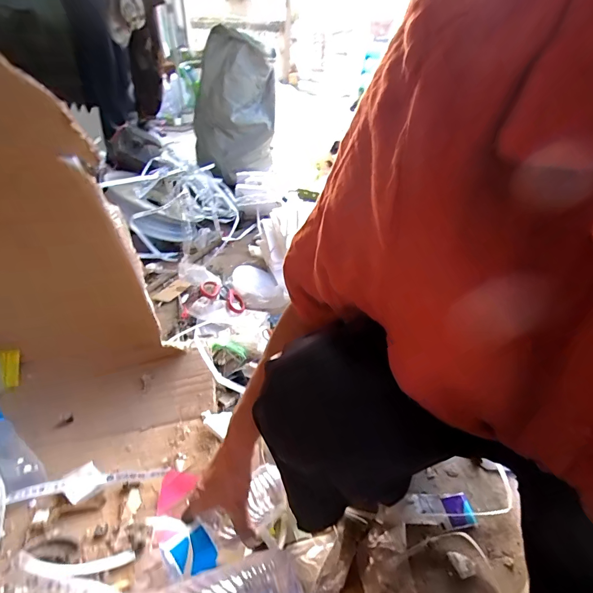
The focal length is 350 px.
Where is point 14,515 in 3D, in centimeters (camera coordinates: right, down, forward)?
(-37.1, 28.9, 46.7)

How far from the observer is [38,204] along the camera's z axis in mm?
625

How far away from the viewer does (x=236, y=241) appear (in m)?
1.265

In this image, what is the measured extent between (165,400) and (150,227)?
2.042 feet

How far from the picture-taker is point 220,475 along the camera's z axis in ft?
1.341

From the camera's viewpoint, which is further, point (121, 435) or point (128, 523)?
point (121, 435)

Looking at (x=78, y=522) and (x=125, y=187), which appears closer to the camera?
(x=78, y=522)

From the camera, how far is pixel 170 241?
113.7 cm

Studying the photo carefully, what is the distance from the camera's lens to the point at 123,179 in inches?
43.04

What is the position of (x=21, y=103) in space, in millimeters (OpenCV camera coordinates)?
(-330, -231, 425)

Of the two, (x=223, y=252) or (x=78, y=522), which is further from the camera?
(x=223, y=252)

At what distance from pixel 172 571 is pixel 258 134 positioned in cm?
160.1

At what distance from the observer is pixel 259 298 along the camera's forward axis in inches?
36.96

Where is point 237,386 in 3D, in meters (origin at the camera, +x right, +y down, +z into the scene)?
(-0.112, 0.172, 0.677)

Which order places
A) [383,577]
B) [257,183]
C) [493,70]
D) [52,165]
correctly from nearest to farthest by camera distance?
[493,70], [383,577], [52,165], [257,183]

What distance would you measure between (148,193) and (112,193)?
14.6cm

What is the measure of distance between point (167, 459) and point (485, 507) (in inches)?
19.78

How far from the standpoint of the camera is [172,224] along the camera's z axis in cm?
110.8

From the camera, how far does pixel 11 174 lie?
0.551m

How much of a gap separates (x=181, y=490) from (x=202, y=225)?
34.91 inches

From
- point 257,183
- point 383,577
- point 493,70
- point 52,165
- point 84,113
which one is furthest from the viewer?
point 84,113

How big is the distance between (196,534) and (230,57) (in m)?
1.629

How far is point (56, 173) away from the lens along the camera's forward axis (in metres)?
0.571
